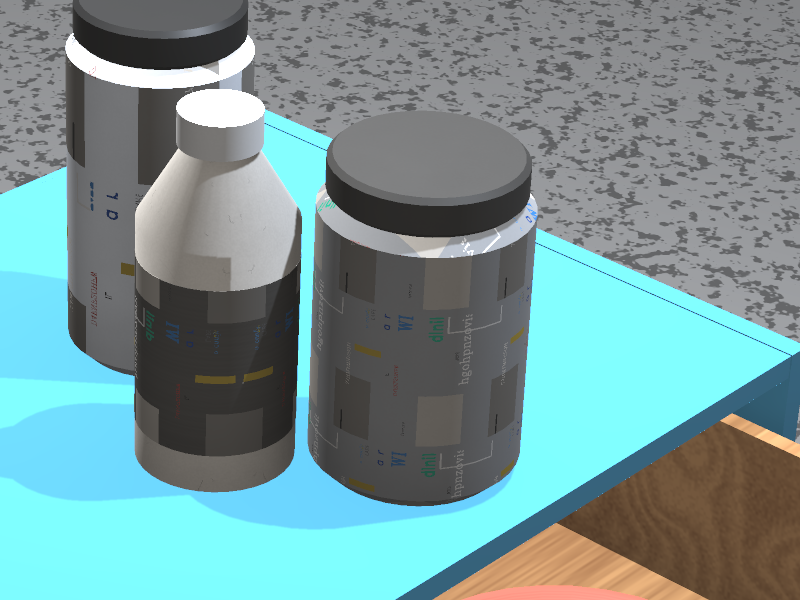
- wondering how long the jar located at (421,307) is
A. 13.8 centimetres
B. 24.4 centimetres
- A.
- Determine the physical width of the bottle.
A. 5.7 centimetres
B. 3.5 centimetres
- A.
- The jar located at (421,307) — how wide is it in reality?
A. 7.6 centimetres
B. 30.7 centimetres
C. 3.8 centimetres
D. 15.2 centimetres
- A.
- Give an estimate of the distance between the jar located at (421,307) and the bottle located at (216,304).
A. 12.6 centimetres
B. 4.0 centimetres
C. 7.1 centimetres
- C.
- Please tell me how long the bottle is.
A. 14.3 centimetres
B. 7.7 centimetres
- A.
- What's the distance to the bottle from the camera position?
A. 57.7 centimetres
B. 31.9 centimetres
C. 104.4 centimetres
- C.
